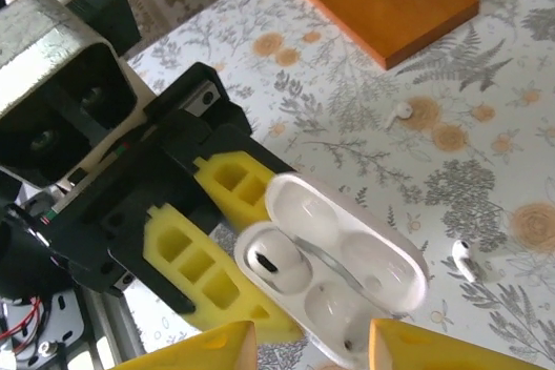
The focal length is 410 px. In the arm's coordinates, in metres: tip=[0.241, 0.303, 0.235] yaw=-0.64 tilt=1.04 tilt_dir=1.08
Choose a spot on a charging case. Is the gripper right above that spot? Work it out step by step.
Charging case: pixel (331, 313)
Where the gripper would land: (340, 363)
Offset right in the picture ~ -0.001 m
Offset up in the picture ~ 0.015 m
Picture right, in the arm's axes = (cos(yaw), sin(yaw)) = (cos(-0.64), sin(-0.64)) = (0.802, -0.597)
Picture up, in the arm's axes = (-sin(yaw), cos(yaw)) = (0.597, 0.802)
Move = offset right * picture right + offset up * picture up = -0.001 * (0.802, -0.597) + 0.015 * (0.597, 0.802) = (0.008, 0.013) m
Goal = tip + move = (0.241, 0.303) + (0.008, 0.013) = (0.249, 0.316) m
Distance to move = sqrt(0.008**2 + 0.013**2) = 0.015 m
Lined up (within 0.02 m)? 0.015 < 0.02, so yes
